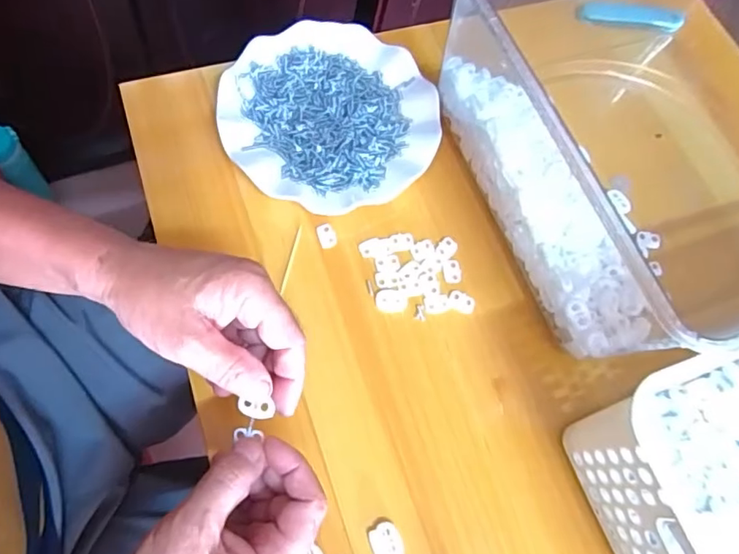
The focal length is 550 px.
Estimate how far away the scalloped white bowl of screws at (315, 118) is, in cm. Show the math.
Opposite edges: (216, 118), (440, 118)
Actual span ≈ 19.2 cm
Apparent span = 440 − 216 = 224 px
Distance from the camera = focal length × actual span ÷ apparent span = 550 × 19.2 ÷ 224 = 47.1 cm
